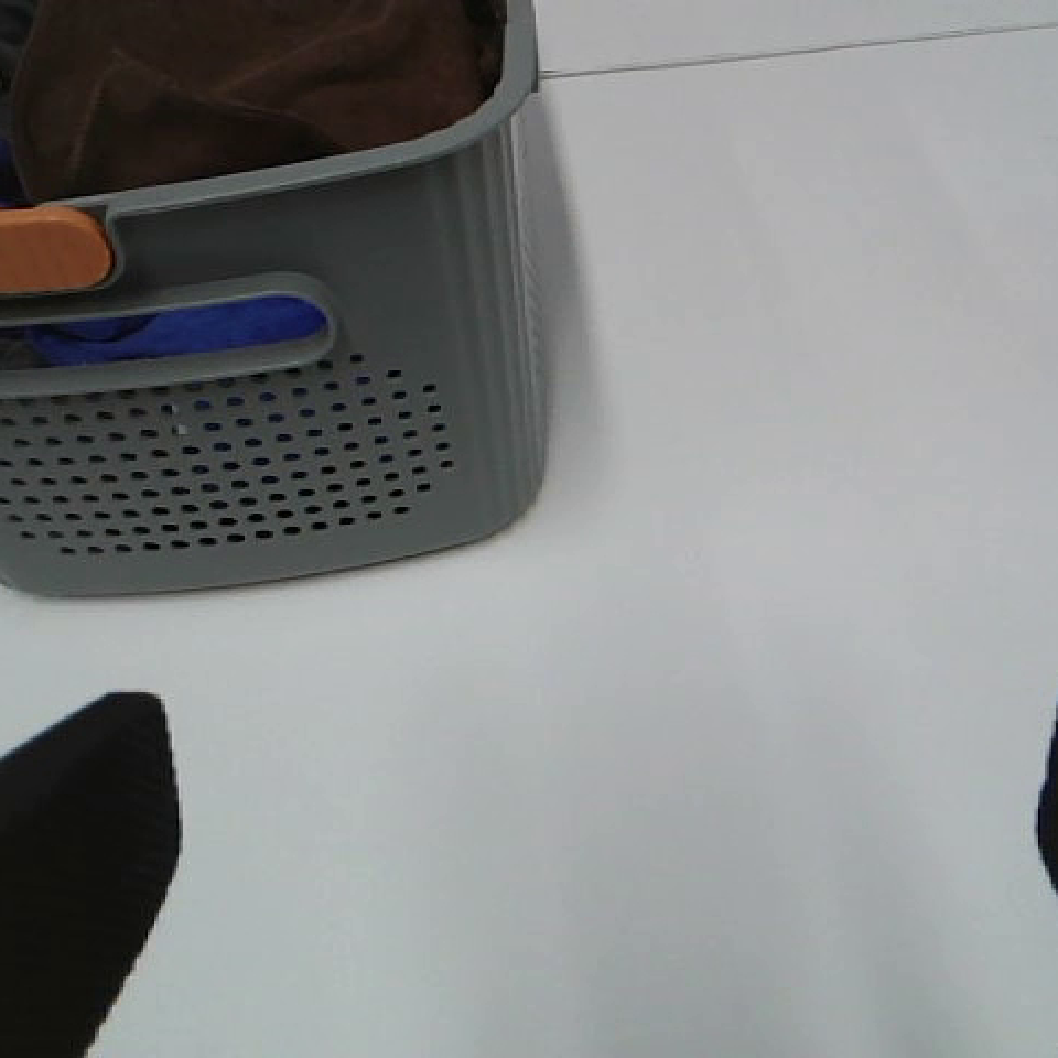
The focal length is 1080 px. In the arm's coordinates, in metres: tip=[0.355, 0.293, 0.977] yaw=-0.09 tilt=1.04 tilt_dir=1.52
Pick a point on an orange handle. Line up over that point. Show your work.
Orange handle: at (9, 247)
Going straight down, the gripper lands: below the picture
Offset right in the picture ≈ -0.164 m
Offset up in the picture ≈ 0.178 m
Picture right, in the arm's axes = (cos(yaw), sin(yaw)) = (cos(-0.09), sin(-0.09)) = (0.996, -0.090)
Picture up, in the arm's axes = (-sin(yaw), cos(yaw)) = (0.090, 0.996)
Move = offset right × picture right + offset up × picture up = -0.164 × (0.996, -0.090) + 0.178 × (0.090, 0.996) = (-0.147, 0.192) m
Goal = tip + move = (0.355, 0.293) + (-0.147, 0.192) = (0.208, 0.485) m
Length of the move = √((-0.147)² + 0.192²) = 0.242 m
Lined up already (within 0.02 m)? 0.242 ≥ 0.02, so no
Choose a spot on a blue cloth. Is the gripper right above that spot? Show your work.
Blue cloth: at (155, 336)
Going straight down, the gripper lands: below the picture
Offset right in the picture ≈ -0.147 m
Offset up in the picture ≈ 0.196 m
Picture right, in the arm's axes = (cos(yaw), sin(yaw)) = (cos(-0.09), sin(-0.09)) = (0.996, -0.090)
Picture up, in the arm's axes = (-sin(yaw), cos(yaw)) = (0.090, 0.996)
Move = offset right × picture right + offset up × picture up = -0.147 × (0.996, -0.090) + 0.196 × (0.090, 0.996) = (-0.129, 0.208) m
Goal = tip + move = (0.355, 0.293) + (-0.129, 0.208) = (0.226, 0.501) m
Length of the move = √((-0.129)² + 0.208²) = 0.245 m
Lined up (within 0.02 m)? 0.245 ≥ 0.02, so no
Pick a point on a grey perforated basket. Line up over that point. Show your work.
Grey perforated basket: at (243, 441)
Going straight down, the gripper lands: below the picture
Offset right in the picture ≈ -0.133 m
Offset up in the picture ≈ 0.191 m
Picture right, in the arm's axes = (cos(yaw), sin(yaw)) = (cos(-0.09), sin(-0.09)) = (0.996, -0.090)
Picture up, in the arm's axes = (-sin(yaw), cos(yaw)) = (0.090, 0.996)
Move = offset right × picture right + offset up × picture up = -0.133 × (0.996, -0.090) + 0.191 × (0.090, 0.996) = (-0.115, 0.202) m
Goal = tip + move = (0.355, 0.293) + (-0.115, 0.202) = (0.240, 0.495) m
Length of the move = √((-0.115)² + 0.202²) = 0.232 m
Lined up already (within 0.02 m)? 0.232 ≥ 0.02, so no
